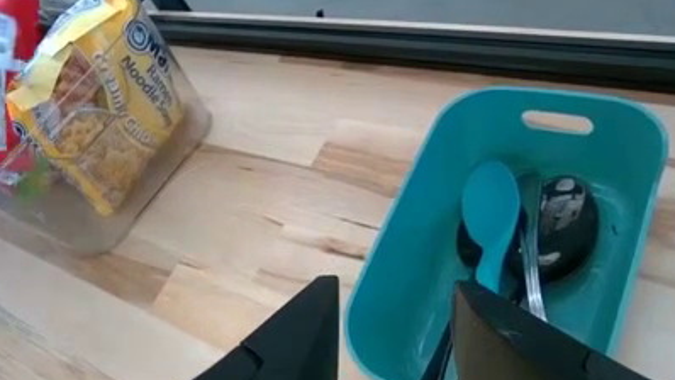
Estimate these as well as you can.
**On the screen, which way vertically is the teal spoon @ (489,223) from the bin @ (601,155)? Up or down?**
Down

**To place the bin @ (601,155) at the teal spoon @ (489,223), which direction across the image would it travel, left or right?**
Left

